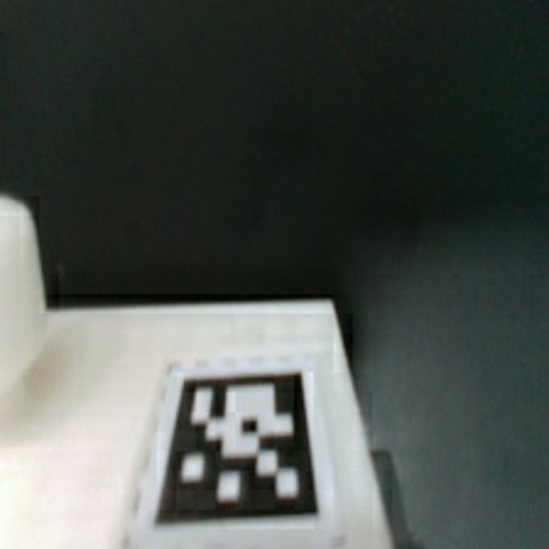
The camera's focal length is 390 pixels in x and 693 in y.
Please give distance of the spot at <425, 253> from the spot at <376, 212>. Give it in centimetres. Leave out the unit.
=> 1.3
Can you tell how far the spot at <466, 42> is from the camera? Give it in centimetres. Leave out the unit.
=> 7.8
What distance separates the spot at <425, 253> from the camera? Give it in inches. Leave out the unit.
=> 3.4
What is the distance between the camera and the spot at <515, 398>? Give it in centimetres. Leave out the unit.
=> 9.4
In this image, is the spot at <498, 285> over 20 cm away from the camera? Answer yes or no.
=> no
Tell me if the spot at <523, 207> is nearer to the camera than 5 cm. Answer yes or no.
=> no
